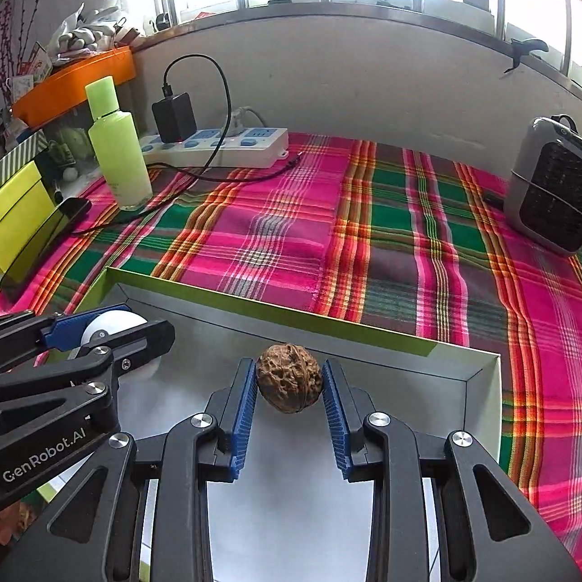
from the camera's view, the plaid cloth at [380, 235] is, relative to the walnut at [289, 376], on the right.
Against the walnut, in depth from the camera, the plaid cloth at [380, 235] is farther.
In this shot, the vertical image direction of the plaid cloth at [380, 235] with respect to the walnut is up.
